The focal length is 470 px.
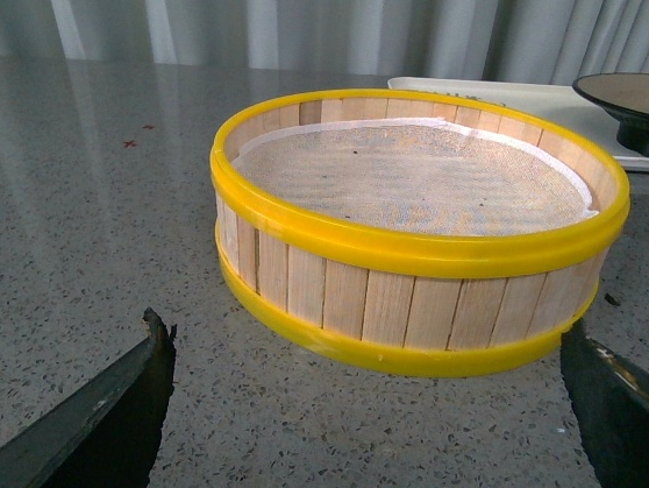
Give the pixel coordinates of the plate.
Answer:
[636,96]

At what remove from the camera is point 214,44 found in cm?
72.6

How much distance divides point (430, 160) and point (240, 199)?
188 mm

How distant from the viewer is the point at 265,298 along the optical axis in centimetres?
21.4

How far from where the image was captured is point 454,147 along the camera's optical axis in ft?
1.149

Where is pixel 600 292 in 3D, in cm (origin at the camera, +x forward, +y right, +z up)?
(26.0, 15.6, -2.7)

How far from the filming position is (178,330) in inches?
8.52

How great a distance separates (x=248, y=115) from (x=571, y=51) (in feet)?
1.970

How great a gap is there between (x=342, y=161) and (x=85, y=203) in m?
0.181

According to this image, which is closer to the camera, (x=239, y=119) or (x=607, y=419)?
(x=607, y=419)

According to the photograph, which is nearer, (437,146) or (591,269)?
(591,269)

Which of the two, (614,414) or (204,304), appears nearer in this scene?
(614,414)

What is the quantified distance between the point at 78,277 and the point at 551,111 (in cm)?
58.5

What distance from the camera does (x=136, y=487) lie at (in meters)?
0.083

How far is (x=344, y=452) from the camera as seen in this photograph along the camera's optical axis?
16.6 centimetres

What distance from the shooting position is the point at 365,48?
0.711m

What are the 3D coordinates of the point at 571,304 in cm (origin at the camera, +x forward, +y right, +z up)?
(20.5, 11.0, -2.7)

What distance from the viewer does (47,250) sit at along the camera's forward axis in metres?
0.266
